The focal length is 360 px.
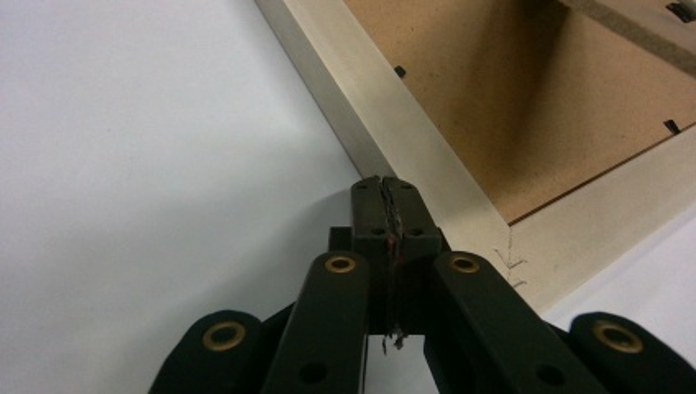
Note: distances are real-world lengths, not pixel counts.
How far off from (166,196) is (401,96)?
0.082 meters

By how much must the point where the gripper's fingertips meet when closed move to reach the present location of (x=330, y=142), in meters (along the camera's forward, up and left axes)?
(0.003, 0.026, 0.015)

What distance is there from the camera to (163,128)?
11.8 cm

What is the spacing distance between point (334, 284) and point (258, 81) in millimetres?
97

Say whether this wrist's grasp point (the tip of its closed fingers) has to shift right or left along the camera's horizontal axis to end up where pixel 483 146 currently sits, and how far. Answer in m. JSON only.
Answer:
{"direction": "right", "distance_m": 0.042}

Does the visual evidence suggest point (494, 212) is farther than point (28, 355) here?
Yes

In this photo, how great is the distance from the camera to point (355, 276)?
0.227ft

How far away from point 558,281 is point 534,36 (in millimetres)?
132

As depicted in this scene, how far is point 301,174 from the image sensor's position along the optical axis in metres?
0.122

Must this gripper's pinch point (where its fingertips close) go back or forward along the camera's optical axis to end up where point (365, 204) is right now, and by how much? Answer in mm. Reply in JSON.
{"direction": "back", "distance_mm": 23}

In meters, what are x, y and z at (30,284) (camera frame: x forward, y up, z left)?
(0.090, -0.022, 0.081)

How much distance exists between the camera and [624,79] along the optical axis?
7.13 inches

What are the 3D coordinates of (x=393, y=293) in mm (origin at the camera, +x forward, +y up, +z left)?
(79, -21, -10)

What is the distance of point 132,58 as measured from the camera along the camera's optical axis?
0.421 ft

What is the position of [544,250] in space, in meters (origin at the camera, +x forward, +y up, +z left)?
(0.109, -0.016, -0.060)

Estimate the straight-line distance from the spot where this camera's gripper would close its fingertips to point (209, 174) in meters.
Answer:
0.056

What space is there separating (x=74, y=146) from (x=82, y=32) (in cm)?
5.1

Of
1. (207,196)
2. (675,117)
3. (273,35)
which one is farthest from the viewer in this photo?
(675,117)

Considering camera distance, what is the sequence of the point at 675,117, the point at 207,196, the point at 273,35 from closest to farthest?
the point at 207,196 < the point at 273,35 < the point at 675,117

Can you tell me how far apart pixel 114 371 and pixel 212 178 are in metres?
0.058

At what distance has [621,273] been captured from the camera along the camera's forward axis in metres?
0.115

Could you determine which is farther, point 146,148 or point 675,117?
point 675,117

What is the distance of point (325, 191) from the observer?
106 millimetres

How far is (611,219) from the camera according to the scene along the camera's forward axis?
0.125 m

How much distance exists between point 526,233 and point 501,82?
82 millimetres

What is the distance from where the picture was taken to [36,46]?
12.2 cm

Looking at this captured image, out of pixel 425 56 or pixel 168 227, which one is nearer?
pixel 168 227
